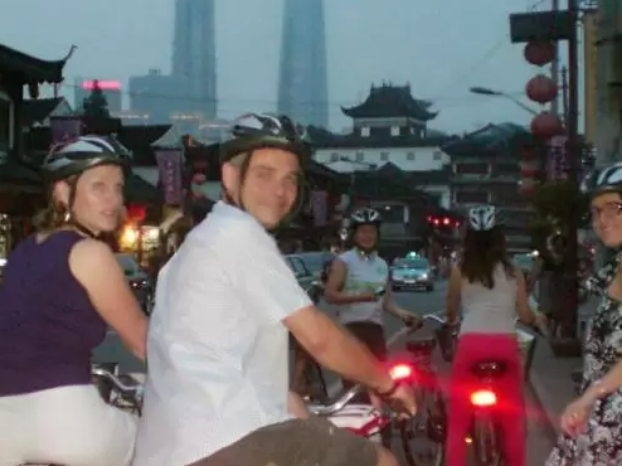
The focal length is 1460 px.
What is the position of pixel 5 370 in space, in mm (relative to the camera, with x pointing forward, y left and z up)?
(4307, 910, -411)

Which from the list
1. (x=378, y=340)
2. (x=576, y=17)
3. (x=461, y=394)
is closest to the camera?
(x=461, y=394)

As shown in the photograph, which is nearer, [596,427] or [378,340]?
[596,427]

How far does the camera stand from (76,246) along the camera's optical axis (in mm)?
4301

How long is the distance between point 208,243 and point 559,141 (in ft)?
84.3

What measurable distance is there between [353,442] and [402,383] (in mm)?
407

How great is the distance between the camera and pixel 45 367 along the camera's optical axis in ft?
14.1

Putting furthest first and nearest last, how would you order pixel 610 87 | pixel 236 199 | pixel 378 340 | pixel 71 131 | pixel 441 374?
pixel 71 131 → pixel 441 374 → pixel 610 87 → pixel 378 340 → pixel 236 199

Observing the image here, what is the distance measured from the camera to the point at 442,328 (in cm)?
984

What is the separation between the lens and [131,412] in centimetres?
513

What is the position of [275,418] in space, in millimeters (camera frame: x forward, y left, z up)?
(3663, 90, -466)

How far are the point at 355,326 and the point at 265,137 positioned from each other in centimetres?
710

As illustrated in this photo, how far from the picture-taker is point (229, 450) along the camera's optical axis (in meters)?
3.58

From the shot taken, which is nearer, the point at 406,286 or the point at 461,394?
the point at 461,394

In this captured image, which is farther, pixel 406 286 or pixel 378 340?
pixel 406 286

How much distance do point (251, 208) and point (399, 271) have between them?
57.6 meters

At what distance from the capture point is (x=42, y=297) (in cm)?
430

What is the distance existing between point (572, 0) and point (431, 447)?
1639cm

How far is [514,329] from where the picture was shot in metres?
9.05

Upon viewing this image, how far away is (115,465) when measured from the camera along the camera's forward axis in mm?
4411

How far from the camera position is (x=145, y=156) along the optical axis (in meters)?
67.7

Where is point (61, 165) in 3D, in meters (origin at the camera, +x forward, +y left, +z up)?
(4.47, 0.77, 0.21)

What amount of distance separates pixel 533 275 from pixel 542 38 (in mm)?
5668
